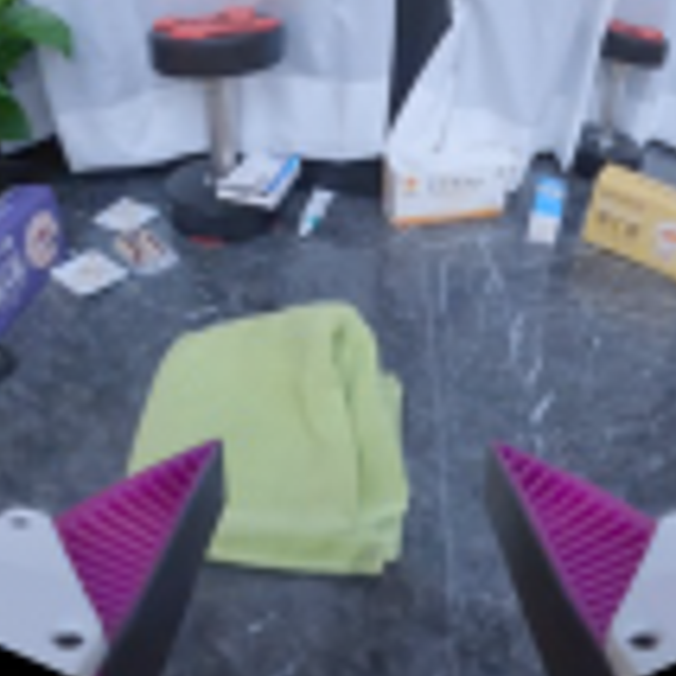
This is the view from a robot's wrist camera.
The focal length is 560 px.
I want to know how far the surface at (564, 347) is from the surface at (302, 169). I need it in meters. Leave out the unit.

0.430

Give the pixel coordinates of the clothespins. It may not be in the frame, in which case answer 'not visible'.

not visible

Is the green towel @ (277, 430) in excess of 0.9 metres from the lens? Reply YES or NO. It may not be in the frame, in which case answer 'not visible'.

NO

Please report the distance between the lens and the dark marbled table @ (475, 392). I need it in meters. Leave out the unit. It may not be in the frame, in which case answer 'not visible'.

0.516

